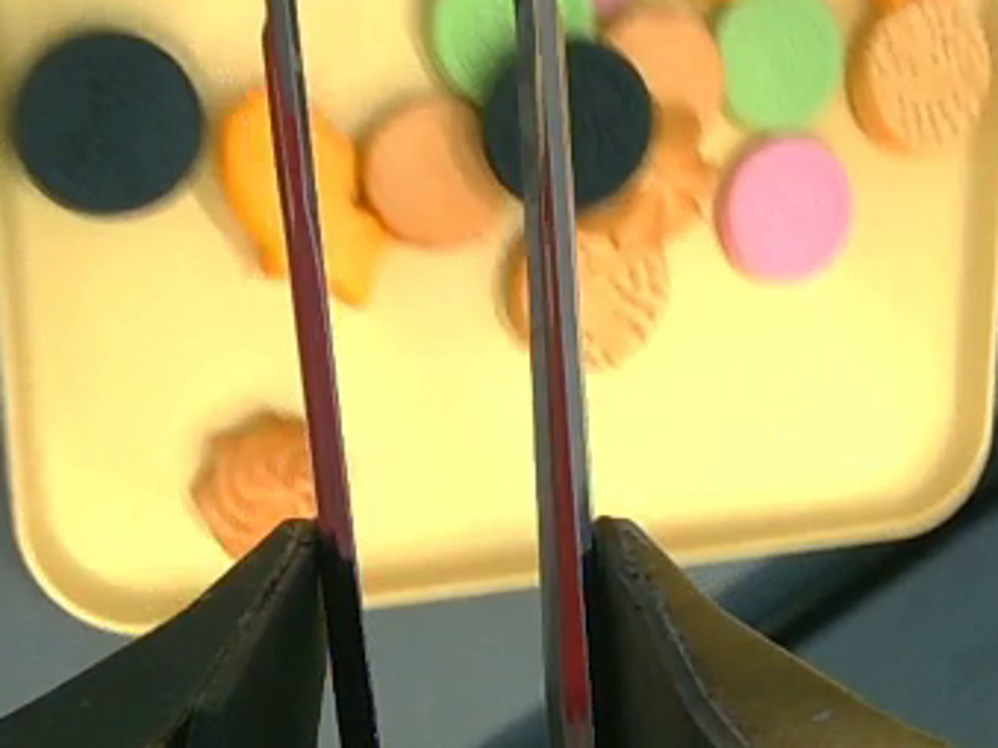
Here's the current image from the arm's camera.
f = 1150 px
<question>If the green cookie near (472,13) is struck on the side facing toward the black cookie near (104,119), which way does it get knocked from the camera's view, right or left?</question>
<answer>right</answer>
<question>In a horizontally flipped copy of this photo, which side of the black cookie near (104,119) would the green cookie near (472,13) be on: right or left?</question>
<answer>left</answer>
